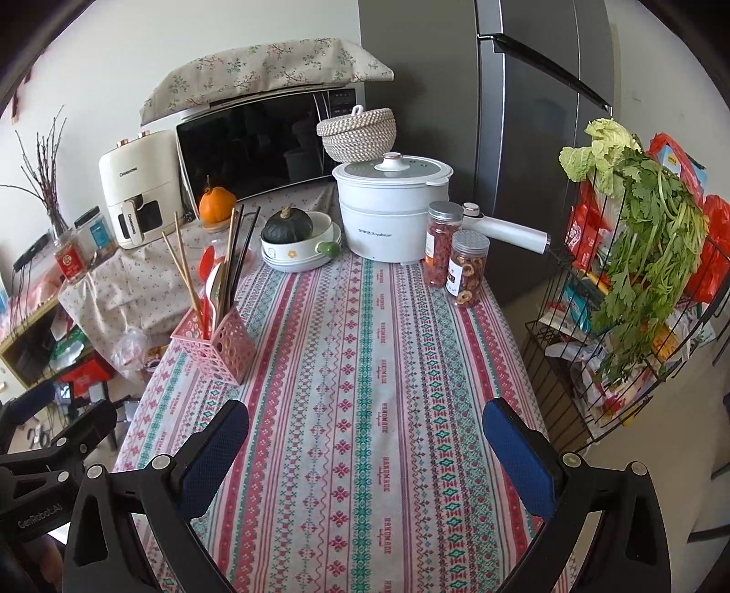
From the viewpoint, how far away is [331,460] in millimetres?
283

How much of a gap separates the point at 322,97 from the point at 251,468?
74.0 centimetres

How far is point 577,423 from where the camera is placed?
1.271 feet

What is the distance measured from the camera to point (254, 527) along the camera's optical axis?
8.72 inches

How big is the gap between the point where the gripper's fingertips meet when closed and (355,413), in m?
0.213

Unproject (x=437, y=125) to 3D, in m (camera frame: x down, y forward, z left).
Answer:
(-0.505, 0.583, -0.182)

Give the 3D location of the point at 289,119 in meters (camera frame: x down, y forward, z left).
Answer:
(-0.473, 0.517, 0.180)

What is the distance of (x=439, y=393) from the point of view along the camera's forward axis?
338mm

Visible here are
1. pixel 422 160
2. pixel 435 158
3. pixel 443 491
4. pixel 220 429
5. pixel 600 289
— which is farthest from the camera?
pixel 435 158

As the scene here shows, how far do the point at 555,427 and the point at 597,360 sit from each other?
0.203 metres

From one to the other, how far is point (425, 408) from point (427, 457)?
0.063m

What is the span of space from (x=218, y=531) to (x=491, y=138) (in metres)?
0.807

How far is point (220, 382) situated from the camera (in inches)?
14.44

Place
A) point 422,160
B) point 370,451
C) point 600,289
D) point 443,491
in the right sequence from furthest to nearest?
point 422,160, point 600,289, point 370,451, point 443,491

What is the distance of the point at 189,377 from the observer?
14.62 inches

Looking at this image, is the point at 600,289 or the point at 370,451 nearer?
the point at 370,451

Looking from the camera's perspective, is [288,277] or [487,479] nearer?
[487,479]

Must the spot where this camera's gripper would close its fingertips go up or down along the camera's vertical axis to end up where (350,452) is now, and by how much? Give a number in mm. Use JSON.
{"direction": "down", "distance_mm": 110}

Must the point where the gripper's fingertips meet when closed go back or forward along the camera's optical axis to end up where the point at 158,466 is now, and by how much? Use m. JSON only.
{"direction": "back", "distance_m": 0.070}

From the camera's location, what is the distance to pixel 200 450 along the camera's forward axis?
7.1 centimetres

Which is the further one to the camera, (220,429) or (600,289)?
(600,289)

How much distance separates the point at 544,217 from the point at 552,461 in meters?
0.871

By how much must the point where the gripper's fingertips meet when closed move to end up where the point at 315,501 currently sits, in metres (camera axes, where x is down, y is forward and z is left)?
(0.152, 0.118, 0.055)

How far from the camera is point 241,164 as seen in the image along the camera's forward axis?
539mm

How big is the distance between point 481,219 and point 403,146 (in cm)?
45.0

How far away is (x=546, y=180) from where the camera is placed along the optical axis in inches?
23.48

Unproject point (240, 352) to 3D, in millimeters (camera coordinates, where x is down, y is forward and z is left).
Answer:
(44, 365, 176)
